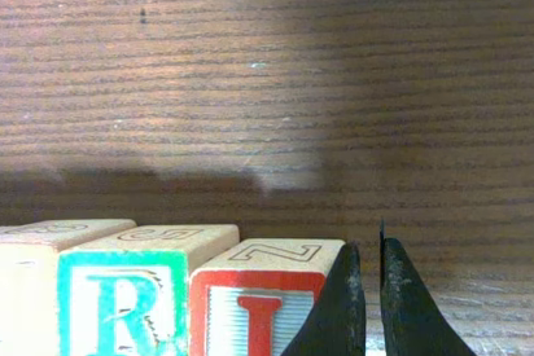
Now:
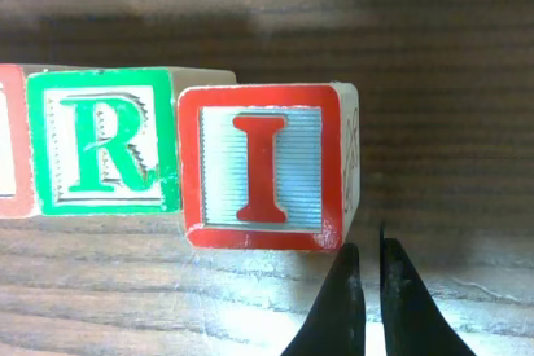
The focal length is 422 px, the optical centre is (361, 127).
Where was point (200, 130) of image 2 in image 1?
[207, 305]
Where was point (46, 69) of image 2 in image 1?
[76, 247]
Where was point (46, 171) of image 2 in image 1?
[67, 340]
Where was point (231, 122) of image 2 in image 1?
[235, 300]
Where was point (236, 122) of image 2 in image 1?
[240, 301]
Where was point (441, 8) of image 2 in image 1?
[413, 171]
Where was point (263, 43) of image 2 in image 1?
[260, 197]
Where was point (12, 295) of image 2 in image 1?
out of view
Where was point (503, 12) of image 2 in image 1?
[466, 175]
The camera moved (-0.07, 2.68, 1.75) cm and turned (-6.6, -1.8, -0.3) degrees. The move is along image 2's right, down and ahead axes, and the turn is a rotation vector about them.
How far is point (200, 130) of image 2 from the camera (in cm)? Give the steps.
In image 1: (207, 305)
Lens distortion: small
With the camera's turn undone = (207, 305) rotated by (6.6, 1.8, 0.3) degrees = (227, 248)
Disparity in y = 248 − 130 = 118 px
Pixels from centre = 248 − 127 = 121 px
Depth = (focal length × move down − pixels from centre × move ahead) ÷ disparity = (422 × 2.68 − 121 × 1.75) ÷ 118 = (1130.96 − 211.75) ÷ 118 = 919.21 ÷ 118 = 7.8 cm
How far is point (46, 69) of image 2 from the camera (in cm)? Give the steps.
In image 1: (76, 247)
Lens distortion: small
With the camera's turn undone = (76, 247) rotated by (6.6, 1.8, 0.3) degrees = (101, 193)
Disparity in y = 193 − 69 = 124 px
Pixels from centre = 193 − 127 = 66 px
Depth = (focal length × move down − pixels from centre × move ahead) ÷ disparity = (422 × 2.68 − 66 × 1.75) ÷ 124 = (1130.96 − 115.5) ÷ 124 = 1015.46 ÷ 124 = 8.2 cm
